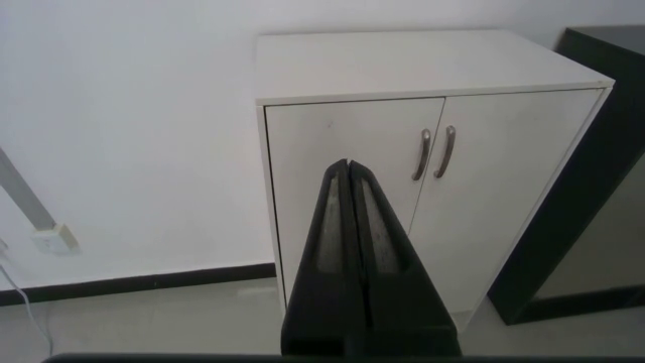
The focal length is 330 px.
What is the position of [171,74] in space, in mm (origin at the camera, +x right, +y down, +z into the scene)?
(-288, -217, 637)

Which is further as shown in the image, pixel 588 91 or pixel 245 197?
pixel 245 197

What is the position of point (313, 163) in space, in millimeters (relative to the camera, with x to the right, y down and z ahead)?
(-10, -31, 462)

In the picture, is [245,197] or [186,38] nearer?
[186,38]

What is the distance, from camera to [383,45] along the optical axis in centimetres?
55.9

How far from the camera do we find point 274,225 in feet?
1.706

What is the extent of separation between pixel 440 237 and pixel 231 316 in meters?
0.674

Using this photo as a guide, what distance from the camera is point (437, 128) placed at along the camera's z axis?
0.469m

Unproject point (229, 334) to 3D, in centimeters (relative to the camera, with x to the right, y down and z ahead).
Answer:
(-26.4, 42.7, 95.0)

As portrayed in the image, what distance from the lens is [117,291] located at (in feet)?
3.313

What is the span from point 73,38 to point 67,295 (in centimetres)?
79.7

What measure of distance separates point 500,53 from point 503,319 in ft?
2.560

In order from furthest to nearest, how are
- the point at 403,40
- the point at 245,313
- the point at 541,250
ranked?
1. the point at 245,313
2. the point at 541,250
3. the point at 403,40

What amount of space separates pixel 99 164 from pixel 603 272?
1.281m

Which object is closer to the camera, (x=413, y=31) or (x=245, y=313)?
(x=413, y=31)

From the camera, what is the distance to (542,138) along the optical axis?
514 mm

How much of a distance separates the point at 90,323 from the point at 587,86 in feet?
4.222

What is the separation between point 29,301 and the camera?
0.992 meters

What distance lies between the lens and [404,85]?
430 mm

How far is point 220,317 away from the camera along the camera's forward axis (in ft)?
3.222

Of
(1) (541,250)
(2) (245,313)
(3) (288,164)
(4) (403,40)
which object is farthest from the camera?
(2) (245,313)

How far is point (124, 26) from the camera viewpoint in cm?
57.6

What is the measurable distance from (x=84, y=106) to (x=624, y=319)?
159.0 centimetres
